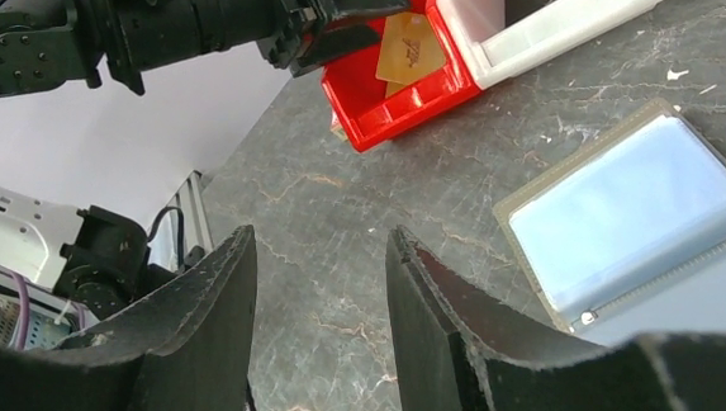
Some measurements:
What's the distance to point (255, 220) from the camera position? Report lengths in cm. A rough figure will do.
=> 59cm
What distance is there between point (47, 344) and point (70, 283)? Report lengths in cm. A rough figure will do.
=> 36cm
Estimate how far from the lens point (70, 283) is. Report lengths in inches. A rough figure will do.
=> 19in
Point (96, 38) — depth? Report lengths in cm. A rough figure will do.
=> 33cm
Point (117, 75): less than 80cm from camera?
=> yep
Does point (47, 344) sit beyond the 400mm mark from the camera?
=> yep
